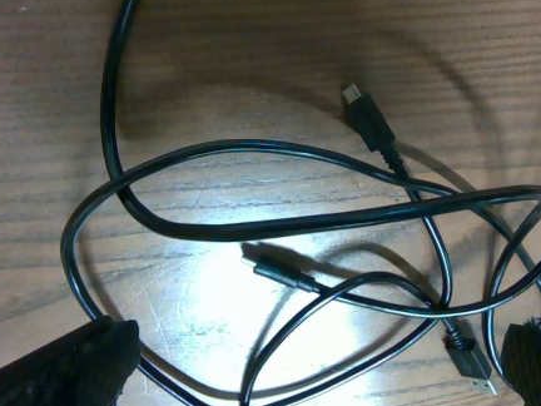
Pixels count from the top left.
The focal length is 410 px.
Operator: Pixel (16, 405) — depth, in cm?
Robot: The distance between the lens and pixel (16, 405) is 6.8 cm.
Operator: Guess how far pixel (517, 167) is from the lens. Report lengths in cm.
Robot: Measured from the camera, pixel (517, 167) is 16.8 cm away.
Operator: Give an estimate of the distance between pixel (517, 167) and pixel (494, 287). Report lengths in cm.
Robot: The distance from pixel (517, 167) to pixel (494, 287) is 5.7 cm.
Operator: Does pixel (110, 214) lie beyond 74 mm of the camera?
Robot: yes
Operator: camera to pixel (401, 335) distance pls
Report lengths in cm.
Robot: The camera is separated from pixel (401, 335) by 18.6 cm.
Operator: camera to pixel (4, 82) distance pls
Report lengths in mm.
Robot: The camera sees pixel (4, 82) at a depth of 151 mm.
